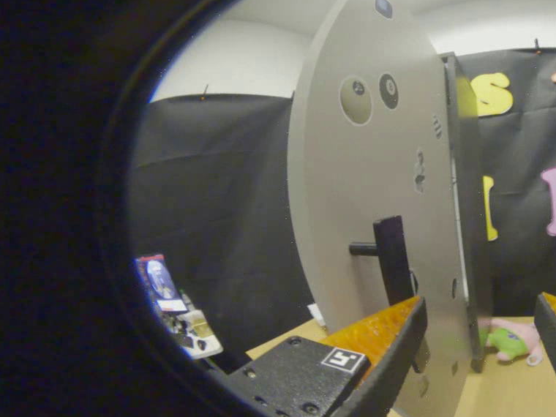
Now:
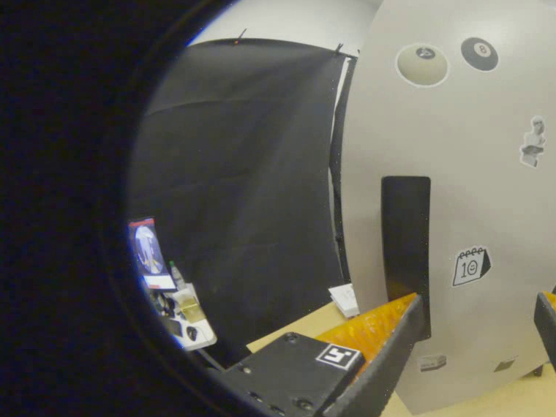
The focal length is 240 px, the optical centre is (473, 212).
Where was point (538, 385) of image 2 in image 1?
[476, 380]
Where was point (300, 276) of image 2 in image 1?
[289, 300]
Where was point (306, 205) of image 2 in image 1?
[285, 240]
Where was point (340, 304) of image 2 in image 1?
[314, 317]
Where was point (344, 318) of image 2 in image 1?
[325, 329]
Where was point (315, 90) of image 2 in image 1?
[279, 138]
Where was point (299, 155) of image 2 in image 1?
[274, 197]
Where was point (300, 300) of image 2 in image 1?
[292, 322]
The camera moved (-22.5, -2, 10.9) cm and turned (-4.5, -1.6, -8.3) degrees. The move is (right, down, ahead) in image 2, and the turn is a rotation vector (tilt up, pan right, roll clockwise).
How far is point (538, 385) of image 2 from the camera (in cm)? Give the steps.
In image 1: (476, 380)
Lens distortion: too large to triangulate
Depth by eye: about 45.5 cm
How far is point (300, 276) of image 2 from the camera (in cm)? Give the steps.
In image 1: (289, 300)
Lens distortion: too large to triangulate
Depth by eye: about 91.7 cm
